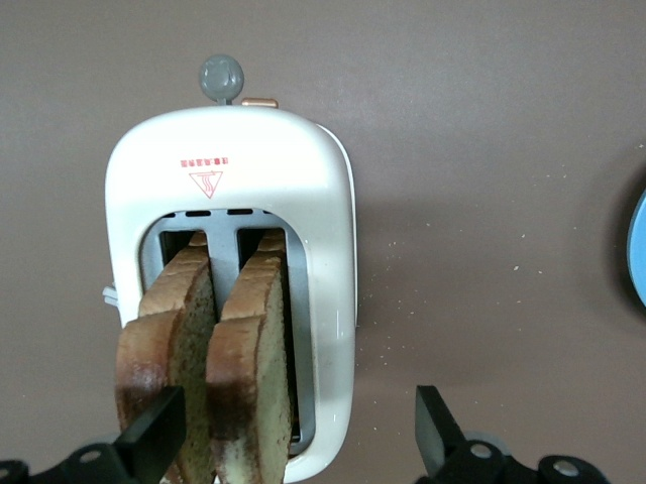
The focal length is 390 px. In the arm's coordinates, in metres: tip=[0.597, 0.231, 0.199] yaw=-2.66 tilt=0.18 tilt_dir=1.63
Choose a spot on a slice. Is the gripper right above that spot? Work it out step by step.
Slice: pixel (247, 397)
Where the gripper would land: (313, 341)
Error right in the image ≈ -0.018 m
Error up in the image ≈ 0.009 m (as if seen from straight overhead; perspective puts the point's pixel below the landing spot)
Image right, in the arm's axes = (cos(yaw), sin(yaw)) = (cos(-2.66), sin(-2.66)) = (-0.886, -0.463)
Image up, in the arm's axes = (-sin(yaw), cos(yaw)) = (0.463, -0.886)
Move = error right × image right + error up × image up = -0.018 × (-0.886, -0.463) + 0.009 × (0.463, -0.886) = (0.020, 0.000) m
Goal = tip + move = (0.597, 0.231) + (0.020, 0.000) = (0.617, 0.231) m
Distance to move = √(0.020² + 0.000²) = 0.02000 m
Lined up (within 0.02 m)? 0.02000 ≥ 0.02, so no
